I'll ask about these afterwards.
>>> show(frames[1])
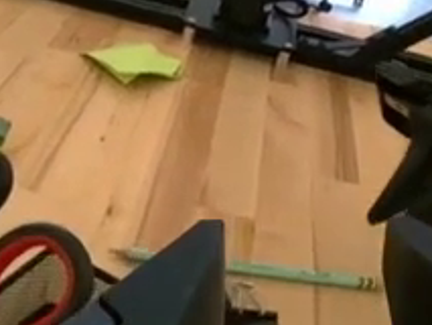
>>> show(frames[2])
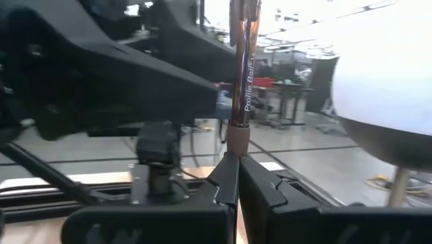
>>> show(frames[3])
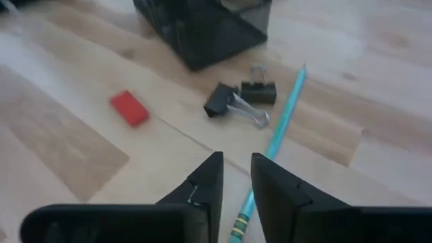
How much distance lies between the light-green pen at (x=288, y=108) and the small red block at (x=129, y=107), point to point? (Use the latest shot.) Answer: I get 14.9 cm.
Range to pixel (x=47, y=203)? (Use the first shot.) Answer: Looks like 45.5 cm.
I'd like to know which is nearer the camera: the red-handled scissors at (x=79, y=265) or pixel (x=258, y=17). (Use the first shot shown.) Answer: That's the red-handled scissors at (x=79, y=265).
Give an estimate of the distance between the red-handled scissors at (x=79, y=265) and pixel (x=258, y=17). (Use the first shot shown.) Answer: approx 54.0 cm
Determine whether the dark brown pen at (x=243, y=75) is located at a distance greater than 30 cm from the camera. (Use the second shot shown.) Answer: No
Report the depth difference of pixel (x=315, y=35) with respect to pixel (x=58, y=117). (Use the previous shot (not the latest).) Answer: Close to 424.6 cm.
